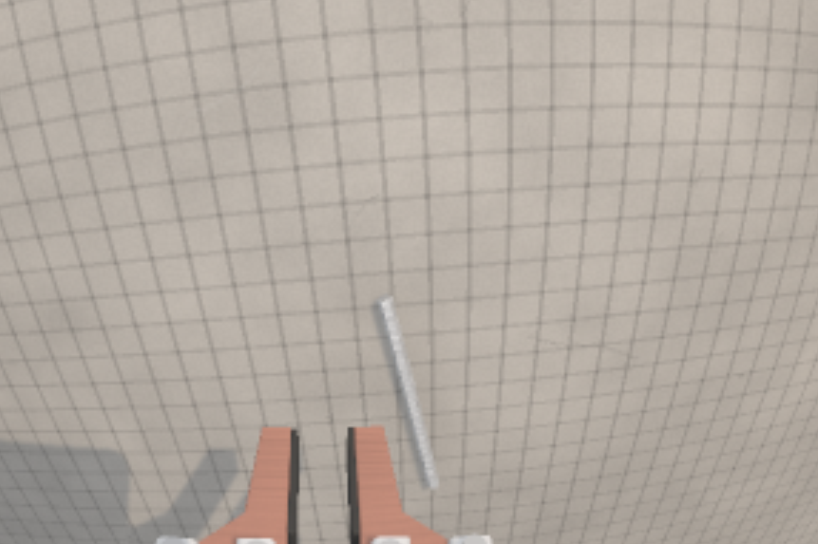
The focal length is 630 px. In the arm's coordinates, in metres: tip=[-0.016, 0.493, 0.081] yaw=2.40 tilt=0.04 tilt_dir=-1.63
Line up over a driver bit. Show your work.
Driver bit: at (409, 385)
Spot straight below the gripper: (325, 357)
Error right in the picture ~ 0.022 m
Error up in the picture ~ -0.007 m
Picture right, in the arm's axes = (cos(yaw), sin(yaw)) = (cos(2.40), sin(2.40)) = (-0.737, 0.675)
Picture up, in the arm's axes = (-sin(yaw), cos(yaw)) = (-0.675, -0.737)
Move = error right * picture right + error up * picture up = 0.022 * (-0.737, 0.675) + (-0.007) * (-0.675, -0.737) = (-0.011, 0.020) m
Goal = tip + move = (-0.016, 0.493) + (-0.011, 0.020) = (-0.027, 0.513) m
Distance to move = sqrt((-0.011)**2 + 0.020**2) = 0.023 m
Lined up already (within 0.02 m)? 0.023 >= 0.02, so no
